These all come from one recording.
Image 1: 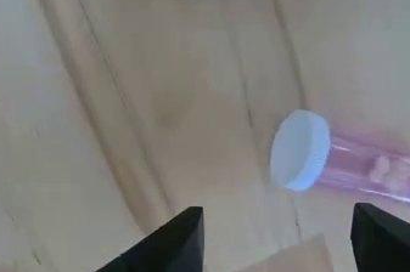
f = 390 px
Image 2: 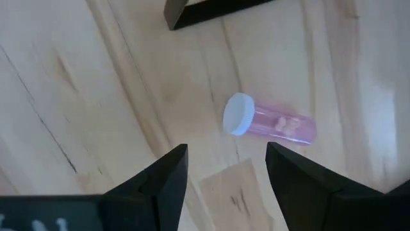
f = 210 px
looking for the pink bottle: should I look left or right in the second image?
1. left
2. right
2. right
